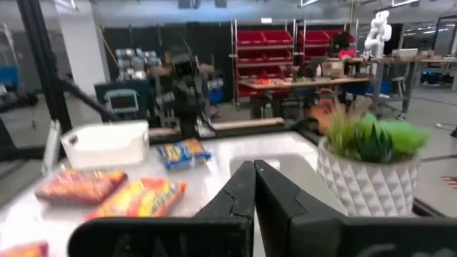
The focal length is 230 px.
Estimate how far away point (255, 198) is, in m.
0.09
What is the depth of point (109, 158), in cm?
57.6
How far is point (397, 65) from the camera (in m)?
3.10
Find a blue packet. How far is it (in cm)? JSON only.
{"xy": [183, 153], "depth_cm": 57.2}
